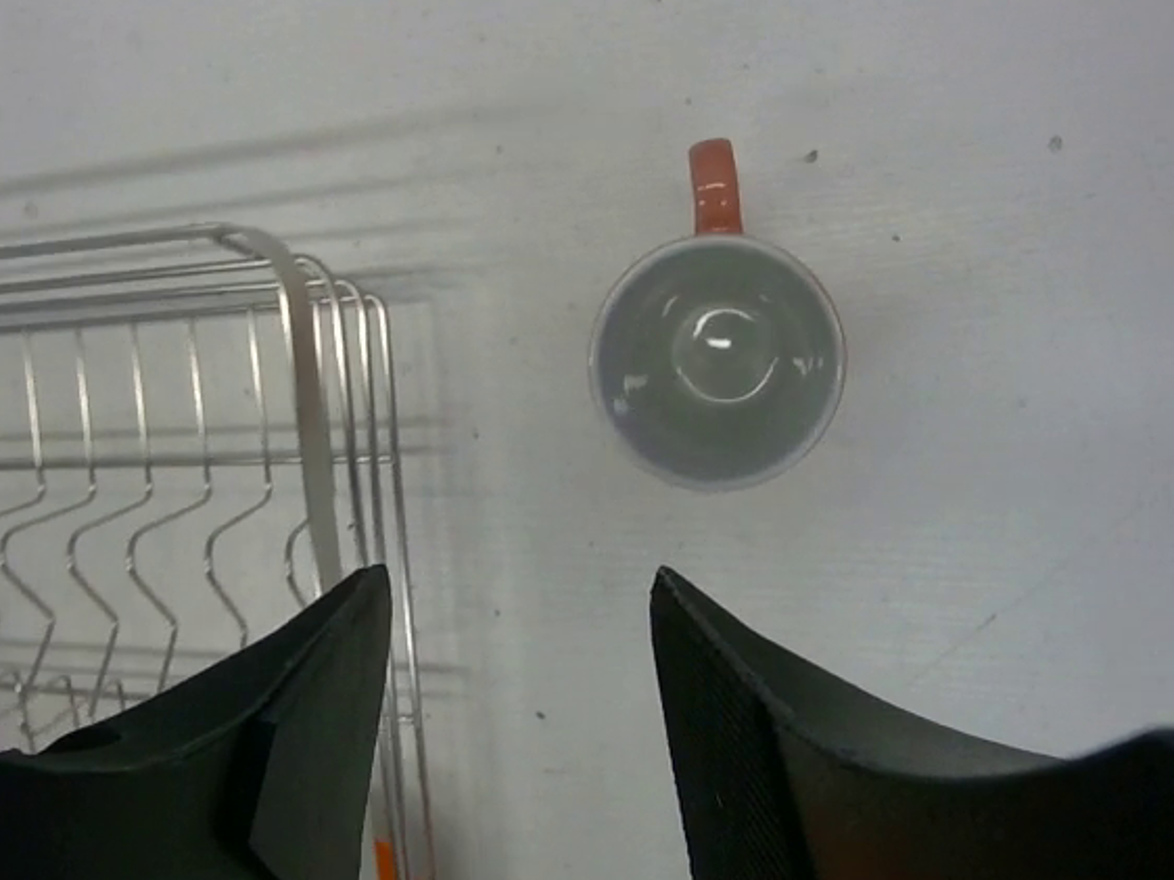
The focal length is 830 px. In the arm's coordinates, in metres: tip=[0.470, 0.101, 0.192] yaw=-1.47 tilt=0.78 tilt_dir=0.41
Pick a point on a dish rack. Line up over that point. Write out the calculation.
Dish rack: pixel (126, 452)
Going straight down, the gripper lands at: (651, 441)
Gap right in the image ≈ -0.243 m
Gap up in the image ≈ -0.014 m
Image right, in the arm's axes = (cos(yaw), sin(yaw)) = (cos(-1.47), sin(-1.47)) = (0.101, -0.995)
Image up, in the arm's axes = (-sin(yaw), cos(yaw)) = (0.995, 0.101)
Move = gap right × image right + gap up × image up = -0.243 × (0.101, -0.995) + (-0.014) × (0.995, 0.101) = (-0.038, 0.240) m
New position = tip + move = (0.470, 0.101) + (-0.038, 0.240) = (0.432, 0.341) m
Distance to move = √((-0.038)² + 0.240²) = 0.243 m
Lined up before moving (within 0.02 m)? 0.243 ≥ 0.02, so no
